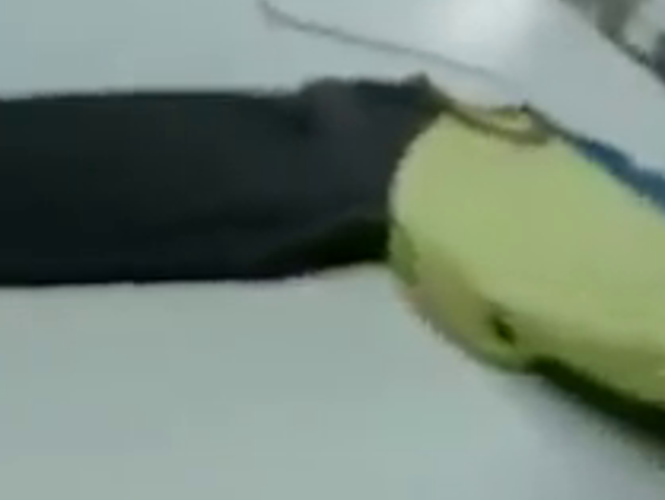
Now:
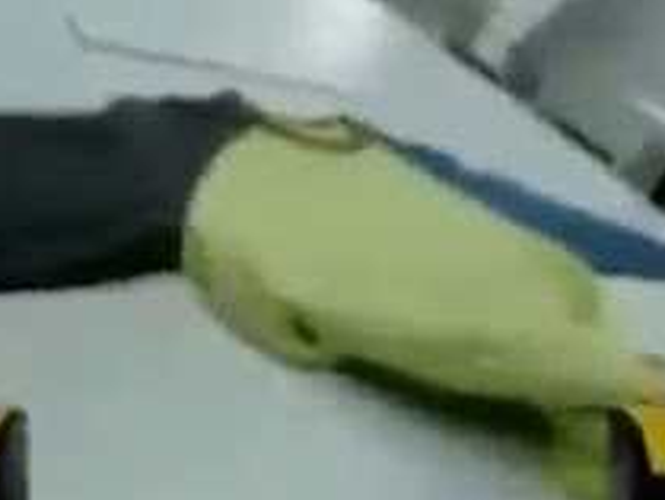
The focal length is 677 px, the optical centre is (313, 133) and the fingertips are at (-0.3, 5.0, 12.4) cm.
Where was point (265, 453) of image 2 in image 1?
[447, 448]
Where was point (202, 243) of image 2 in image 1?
[408, 236]
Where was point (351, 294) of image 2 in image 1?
[541, 294]
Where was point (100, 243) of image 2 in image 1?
[303, 233]
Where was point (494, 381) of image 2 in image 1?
out of view
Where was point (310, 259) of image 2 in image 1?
[502, 256]
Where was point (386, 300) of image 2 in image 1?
[568, 302]
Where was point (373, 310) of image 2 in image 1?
[562, 312]
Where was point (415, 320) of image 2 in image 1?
[597, 323]
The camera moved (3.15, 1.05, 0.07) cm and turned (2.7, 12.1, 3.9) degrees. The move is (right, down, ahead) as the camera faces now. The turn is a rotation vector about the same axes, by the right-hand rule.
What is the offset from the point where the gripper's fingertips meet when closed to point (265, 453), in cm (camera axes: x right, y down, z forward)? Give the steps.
Match in image 1: (447, 448)
Lens distortion: too large to triangulate
Estimated depth ≈ 22.3 cm
Right of the camera ≈ -1.7 cm
Down from the camera ≈ 11.5 cm
Offset = (right, down, depth) − fingertips = (-1.7, 11.5, 22.3) − (-0.3, 5.0, 12.4) = (-1.4, 6.5, 9.9) cm
Between the fingers? no
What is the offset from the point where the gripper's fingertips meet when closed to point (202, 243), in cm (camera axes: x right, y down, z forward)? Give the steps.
Match in image 1: (408, 236)
Lens distortion: small
Without the rotation = (408, 236) rotated by (-2.7, -12.1, -3.9) degrees = (272, 266)
Shift in x = 272 − 202 = 70 px
Pixels from centre = 272 − 313 = -41 px
Depth = (focal length × move right − pixels from centre × move ahead) / shift = (677 × 3.15 − (-41) × 0.07) / 70 = (2132.55 − (-2.87)) / 70 = 2135.42 / 70 = 30.5 cm
Right of the camera = (x − centre x) × depth / focal length = (202 − 313) × 30.5 / 677 = -5.0 cm
Down from the camera = (y − centre y) × depth / focal length = (243 − 133) × 30.5 / 677 = 5.0 cm
Offset = (right, down, depth) − fingertips = (-5.0, 5.0, 30.5) − (-0.3, 5.0, 12.4) = (-4.7, 0.0, 18.1) cm
Between the fingers? no
